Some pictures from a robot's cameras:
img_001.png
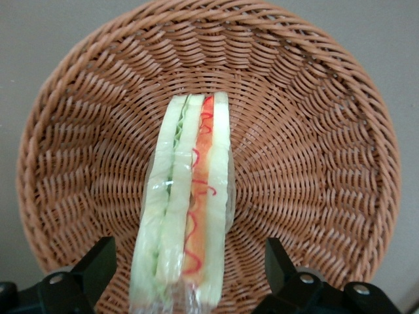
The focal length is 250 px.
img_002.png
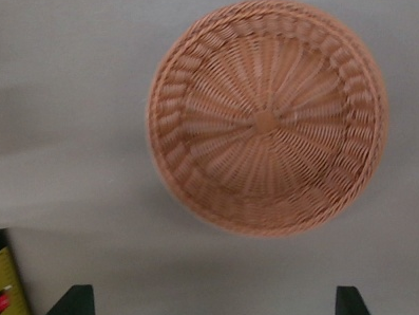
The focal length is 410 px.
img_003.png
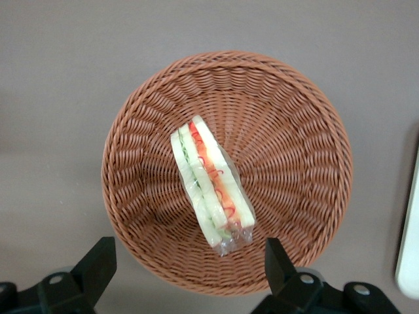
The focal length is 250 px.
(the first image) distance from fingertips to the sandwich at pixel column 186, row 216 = 32 mm
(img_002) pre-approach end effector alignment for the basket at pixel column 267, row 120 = 39 mm to the right, 42 mm up
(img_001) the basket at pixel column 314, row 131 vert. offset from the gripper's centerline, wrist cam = 67 mm up
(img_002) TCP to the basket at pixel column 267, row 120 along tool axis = 389 mm
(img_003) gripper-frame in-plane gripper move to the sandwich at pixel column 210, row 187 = 12 mm to the right, 12 mm up
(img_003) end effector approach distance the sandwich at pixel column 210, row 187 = 84 mm
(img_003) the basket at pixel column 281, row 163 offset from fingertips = 106 mm to the right, 19 mm up, 175 mm forward
